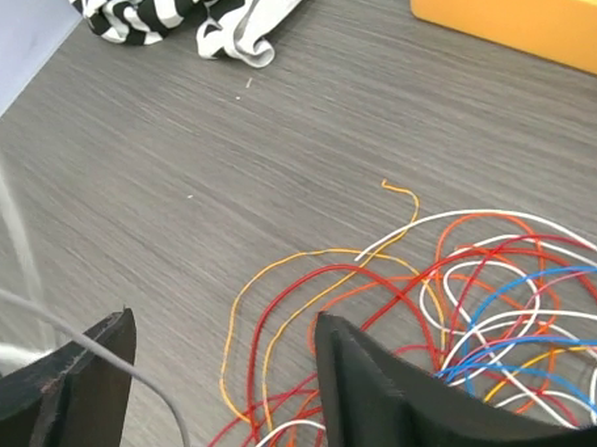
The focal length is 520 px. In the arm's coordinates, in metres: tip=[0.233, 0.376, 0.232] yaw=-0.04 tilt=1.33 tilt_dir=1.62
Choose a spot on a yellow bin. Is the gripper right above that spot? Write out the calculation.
Yellow bin: pixel (572, 9)
Spot straight below the gripper: (342, 427)
Offset right in the image: about 0.176 m
Offset up in the image: about 0.243 m
Image right, in the arm's axes = (cos(yaw), sin(yaw)) = (cos(-0.04), sin(-0.04)) = (0.999, -0.040)
Image up, in the arm's axes = (-sin(yaw), cos(yaw)) = (0.040, 0.999)
Move = offset right * image right + offset up * image up = 0.176 * (0.999, -0.040) + 0.243 * (0.040, 0.999) = (0.186, 0.236) m
New position = tip + move = (0.233, 0.376) + (0.186, 0.236) = (0.419, 0.612) m
Distance to move = sqrt(0.186^2 + 0.236^2) = 0.300 m
Lined up (within 0.02 m)? 0.300 >= 0.02, so no
